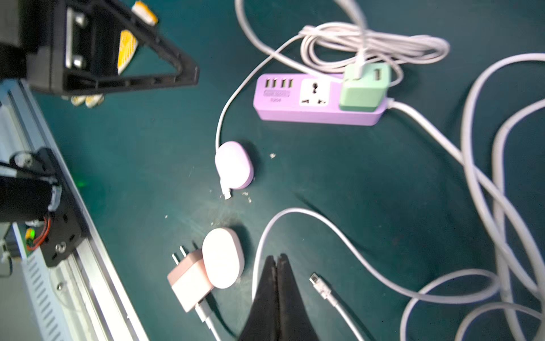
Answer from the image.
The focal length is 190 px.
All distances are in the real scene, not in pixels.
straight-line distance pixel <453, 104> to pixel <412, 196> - 11.8 centimetres.
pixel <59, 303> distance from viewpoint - 27.7 centimetres.
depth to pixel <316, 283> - 21.3 centimetres.
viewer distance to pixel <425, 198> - 21.2 centimetres.
